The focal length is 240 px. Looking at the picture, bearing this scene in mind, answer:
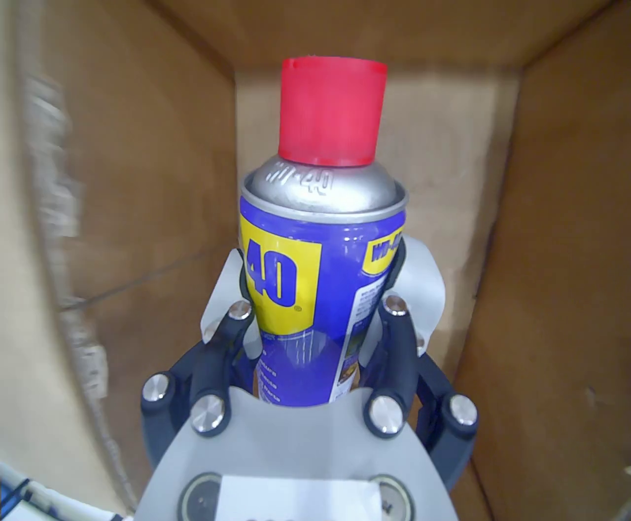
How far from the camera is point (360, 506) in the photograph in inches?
1.62

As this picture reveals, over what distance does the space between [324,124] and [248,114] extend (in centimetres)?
15.8

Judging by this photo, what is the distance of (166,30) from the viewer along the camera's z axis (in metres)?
0.117

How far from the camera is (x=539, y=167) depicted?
0.433 ft

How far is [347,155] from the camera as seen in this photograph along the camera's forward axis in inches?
2.87

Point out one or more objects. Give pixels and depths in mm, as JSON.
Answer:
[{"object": "can", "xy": [321, 276], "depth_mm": 79}, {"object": "box wall", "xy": [543, 246], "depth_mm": 128}]

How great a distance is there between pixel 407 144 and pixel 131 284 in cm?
20.2

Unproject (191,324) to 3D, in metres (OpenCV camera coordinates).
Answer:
(-0.083, 0.052, 0.167)

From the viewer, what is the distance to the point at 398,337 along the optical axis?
2.95 inches

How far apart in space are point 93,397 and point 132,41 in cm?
16.6

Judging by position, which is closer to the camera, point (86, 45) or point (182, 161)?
point (86, 45)

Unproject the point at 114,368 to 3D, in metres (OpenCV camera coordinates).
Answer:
(-0.094, 0.057, 0.110)

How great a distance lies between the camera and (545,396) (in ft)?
0.366

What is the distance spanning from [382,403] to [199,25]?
201 mm

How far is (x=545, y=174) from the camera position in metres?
0.127

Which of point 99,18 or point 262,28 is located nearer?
point 99,18

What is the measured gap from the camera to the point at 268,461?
4.8 cm

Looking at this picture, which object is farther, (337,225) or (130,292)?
(130,292)
